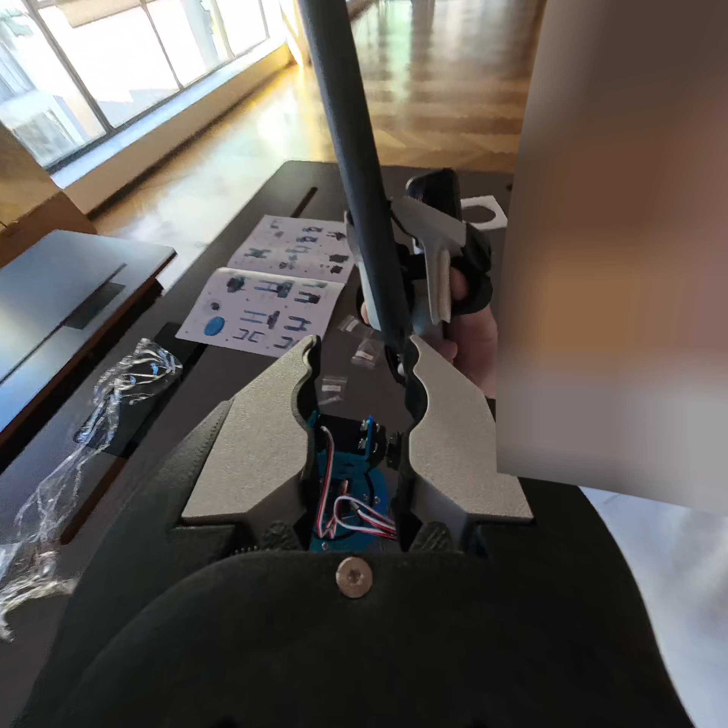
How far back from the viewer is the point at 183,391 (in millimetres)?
520

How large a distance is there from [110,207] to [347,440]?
404.1 cm

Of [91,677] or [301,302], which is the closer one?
[91,677]

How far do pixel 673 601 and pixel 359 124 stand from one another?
0.367 m

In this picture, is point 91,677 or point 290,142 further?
point 290,142

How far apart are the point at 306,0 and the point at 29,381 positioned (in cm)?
149.7

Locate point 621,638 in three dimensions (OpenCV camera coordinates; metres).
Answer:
(0.039, 0.042, 0.046)

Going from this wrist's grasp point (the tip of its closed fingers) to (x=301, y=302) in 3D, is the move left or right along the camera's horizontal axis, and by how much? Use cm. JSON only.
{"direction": "left", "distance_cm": 12.4}

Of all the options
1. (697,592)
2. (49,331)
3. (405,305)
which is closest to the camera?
(405,305)

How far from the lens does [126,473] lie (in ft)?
1.476

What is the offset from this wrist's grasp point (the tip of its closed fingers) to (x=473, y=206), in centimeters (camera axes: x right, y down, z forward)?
(27.3, -37.7, 60.4)

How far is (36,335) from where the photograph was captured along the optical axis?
46.21 inches

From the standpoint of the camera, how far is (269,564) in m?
0.052

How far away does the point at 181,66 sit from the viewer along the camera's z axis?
12.051 feet

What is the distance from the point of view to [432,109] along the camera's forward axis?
148.33 inches

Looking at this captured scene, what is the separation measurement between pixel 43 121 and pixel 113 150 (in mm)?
469

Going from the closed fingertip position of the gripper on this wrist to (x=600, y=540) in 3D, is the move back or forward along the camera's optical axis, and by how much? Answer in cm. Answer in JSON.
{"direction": "back", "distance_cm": 9.4}

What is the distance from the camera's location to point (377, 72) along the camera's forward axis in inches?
181.44

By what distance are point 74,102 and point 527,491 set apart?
4.536 m

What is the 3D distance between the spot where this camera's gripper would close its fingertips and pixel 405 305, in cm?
2.7

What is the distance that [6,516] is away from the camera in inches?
16.66

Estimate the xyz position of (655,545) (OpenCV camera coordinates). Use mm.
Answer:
(237, 147, 248)

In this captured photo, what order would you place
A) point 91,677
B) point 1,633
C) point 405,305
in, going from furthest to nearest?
1. point 1,633
2. point 405,305
3. point 91,677

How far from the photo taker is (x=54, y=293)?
1.300 meters

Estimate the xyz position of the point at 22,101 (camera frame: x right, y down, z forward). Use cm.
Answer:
(-278.2, -213.9, 248.8)

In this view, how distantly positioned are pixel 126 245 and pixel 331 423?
1.810 metres

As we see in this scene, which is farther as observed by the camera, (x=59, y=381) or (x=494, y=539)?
(x=59, y=381)
